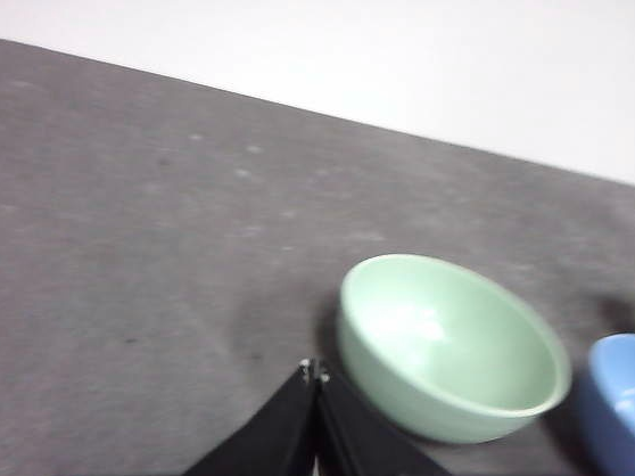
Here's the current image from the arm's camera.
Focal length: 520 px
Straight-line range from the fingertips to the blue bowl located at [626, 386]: 12.6 inches.
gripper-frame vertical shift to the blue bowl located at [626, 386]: Down by 5.1 inches.
